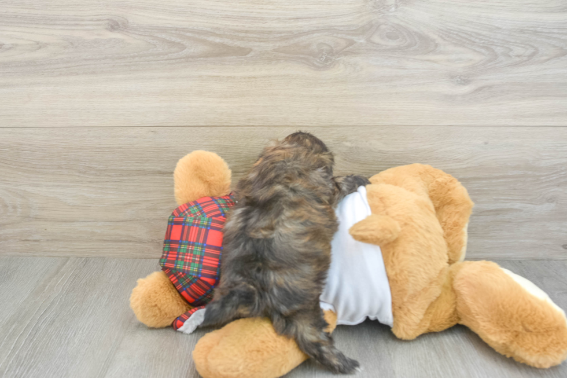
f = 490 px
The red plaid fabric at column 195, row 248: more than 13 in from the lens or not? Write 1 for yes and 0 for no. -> 1
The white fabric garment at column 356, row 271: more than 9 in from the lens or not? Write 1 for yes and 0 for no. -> 1
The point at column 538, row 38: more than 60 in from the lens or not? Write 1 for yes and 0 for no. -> 0
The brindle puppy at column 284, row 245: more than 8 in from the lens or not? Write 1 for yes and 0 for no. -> 1
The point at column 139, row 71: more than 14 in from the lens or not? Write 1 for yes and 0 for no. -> 1
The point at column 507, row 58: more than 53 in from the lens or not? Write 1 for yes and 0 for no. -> 0
